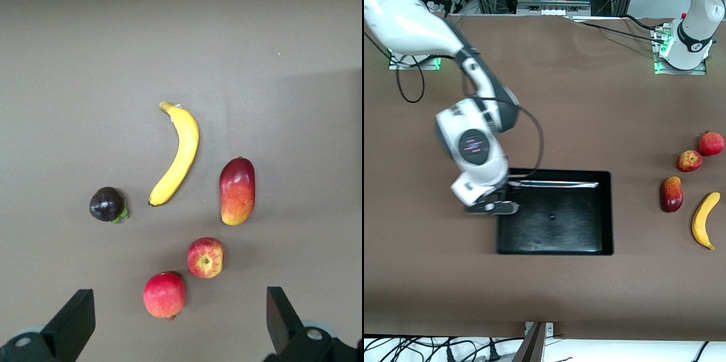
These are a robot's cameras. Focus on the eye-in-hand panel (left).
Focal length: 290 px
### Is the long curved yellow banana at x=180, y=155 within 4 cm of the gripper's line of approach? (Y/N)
N

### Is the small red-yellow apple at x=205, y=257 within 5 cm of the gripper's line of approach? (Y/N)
N

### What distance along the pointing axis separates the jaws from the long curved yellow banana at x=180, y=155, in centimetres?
approximately 37.0 cm

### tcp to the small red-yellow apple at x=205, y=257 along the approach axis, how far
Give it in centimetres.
approximately 33.8 cm

